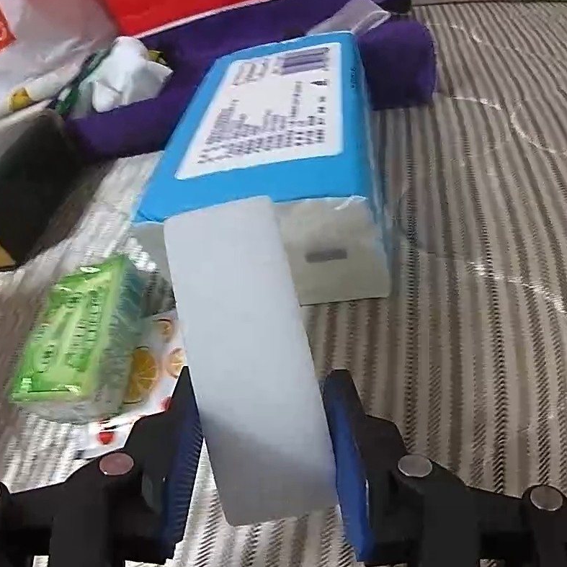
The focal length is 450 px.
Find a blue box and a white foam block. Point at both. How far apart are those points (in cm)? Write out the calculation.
Blue box: at (274, 121), depth ≈ 17.4 cm
White foam block: at (246, 342), depth ≈ 10.9 cm
Offset across the image ≈ 7.8 cm
Depth offset = 17.4 - 10.9 = 6.5 cm
Distance = sqrt(offset across the image^2 + depth offset^2) = sqrt(7.8^2 + 6.5^2) = 10.2 cm
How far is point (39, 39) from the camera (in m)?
0.503
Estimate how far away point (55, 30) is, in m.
0.503
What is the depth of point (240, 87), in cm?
20.9
